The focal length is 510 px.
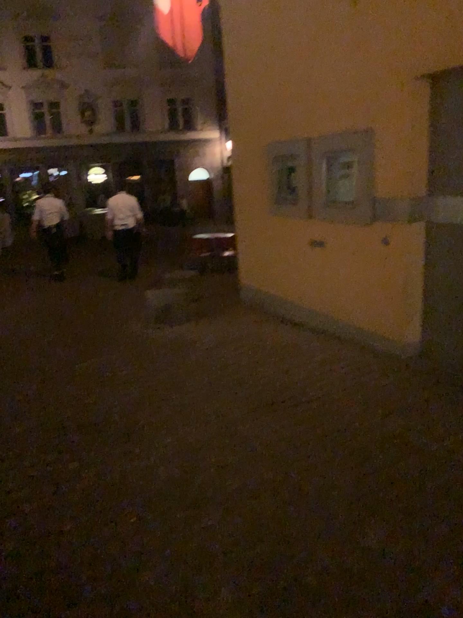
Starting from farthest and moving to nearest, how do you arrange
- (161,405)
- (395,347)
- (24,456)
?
(395,347) > (161,405) > (24,456)

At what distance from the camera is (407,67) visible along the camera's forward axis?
3.45 m

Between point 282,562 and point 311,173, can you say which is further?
point 311,173

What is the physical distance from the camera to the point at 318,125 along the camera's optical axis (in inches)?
171

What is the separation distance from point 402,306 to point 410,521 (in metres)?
1.98

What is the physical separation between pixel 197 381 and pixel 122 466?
127 cm

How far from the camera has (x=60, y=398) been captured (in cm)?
378

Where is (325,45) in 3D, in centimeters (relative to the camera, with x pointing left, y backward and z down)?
(-74, -401, -200)

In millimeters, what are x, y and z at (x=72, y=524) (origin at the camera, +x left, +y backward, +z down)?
(720, -2336, 1009)

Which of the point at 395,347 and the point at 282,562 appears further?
the point at 395,347

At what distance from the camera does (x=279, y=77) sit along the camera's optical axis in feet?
15.7

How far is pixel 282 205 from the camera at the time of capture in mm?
4758

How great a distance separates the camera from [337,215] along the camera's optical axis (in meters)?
4.15

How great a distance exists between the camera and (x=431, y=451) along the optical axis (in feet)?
9.06

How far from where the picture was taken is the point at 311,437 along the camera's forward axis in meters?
3.03

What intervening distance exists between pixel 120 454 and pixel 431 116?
2910mm

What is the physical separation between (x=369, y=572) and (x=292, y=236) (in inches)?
129

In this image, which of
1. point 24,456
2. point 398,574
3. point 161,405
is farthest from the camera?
point 161,405

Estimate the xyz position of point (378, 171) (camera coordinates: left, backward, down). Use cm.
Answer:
(-110, -382, -97)

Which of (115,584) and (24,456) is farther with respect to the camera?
(24,456)

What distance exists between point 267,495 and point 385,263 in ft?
7.15

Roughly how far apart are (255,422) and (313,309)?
1.78 m

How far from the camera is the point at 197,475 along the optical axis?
269cm
